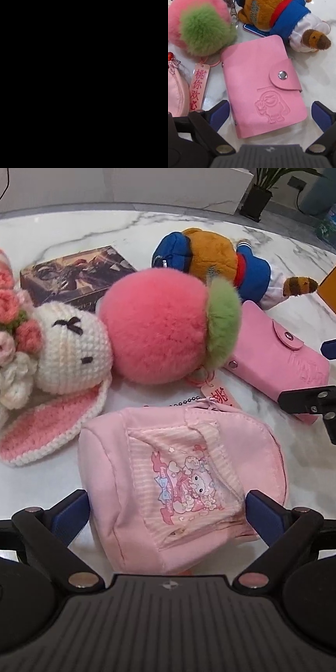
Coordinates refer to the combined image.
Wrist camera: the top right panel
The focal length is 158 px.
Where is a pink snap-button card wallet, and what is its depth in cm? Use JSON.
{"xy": [263, 84], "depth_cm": 16.1}
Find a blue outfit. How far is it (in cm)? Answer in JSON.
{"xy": [290, 18], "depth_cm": 16.4}
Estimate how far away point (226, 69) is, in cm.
16.7
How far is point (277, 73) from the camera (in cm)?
16.5
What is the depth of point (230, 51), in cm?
17.4
